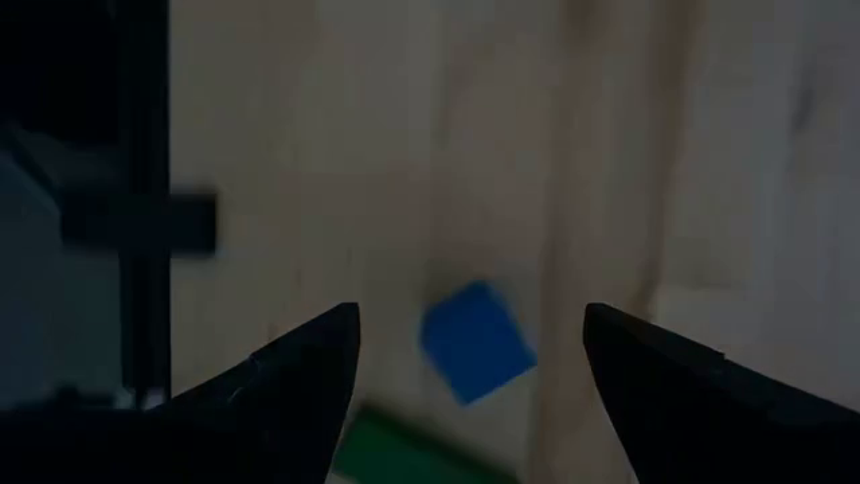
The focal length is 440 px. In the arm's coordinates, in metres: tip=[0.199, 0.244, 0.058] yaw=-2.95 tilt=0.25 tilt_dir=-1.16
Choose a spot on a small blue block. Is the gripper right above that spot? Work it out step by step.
Small blue block: at (473, 343)
Spot straight below the gripper: (469, 269)
Error right in the image ≈ 0.001 m
Error up in the image ≈ -0.022 m
Image right, in the arm's axes = (cos(yaw), sin(yaw)) = (cos(-2.95), sin(-2.95)) = (-0.982, -0.190)
Image up, in the arm's axes = (-sin(yaw), cos(yaw)) = (0.190, -0.982)
Move = error right × image right + error up × image up = 0.001 × (-0.982, -0.190) + (-0.022) × (0.190, -0.982) = (-0.005, 0.021) m
Target = tip + move = (0.199, 0.244) + (-0.005, 0.021) = (0.194, 0.265) m
Distance to move = √((-0.005)² + 0.021²) = 0.022 m
Lined up (within 0.02 m)? 0.022 ≥ 0.02, so no
